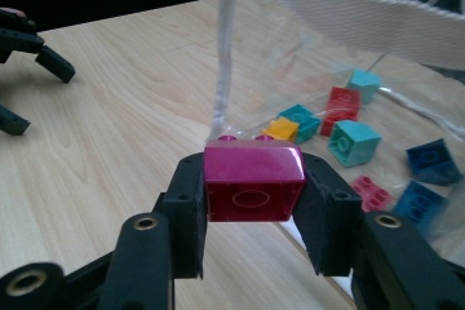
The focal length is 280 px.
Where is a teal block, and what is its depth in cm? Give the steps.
Pixel: (353, 142)
Opposite edges: (346, 166), (360, 123)
Apparent size = sqrt((360 - 346)^2 + (166 - 123)^2) = 45 px
Real size: about 4.2 cm
Depth = focal length * real size / apparent size = 280 * 4.2 / 45 = 26.1 cm
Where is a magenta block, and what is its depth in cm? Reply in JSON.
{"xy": [255, 175], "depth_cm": 8.9}
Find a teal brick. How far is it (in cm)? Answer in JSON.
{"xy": [364, 82], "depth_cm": 31.5}
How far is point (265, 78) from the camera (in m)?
0.369
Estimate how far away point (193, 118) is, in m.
0.305
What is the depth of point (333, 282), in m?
0.192
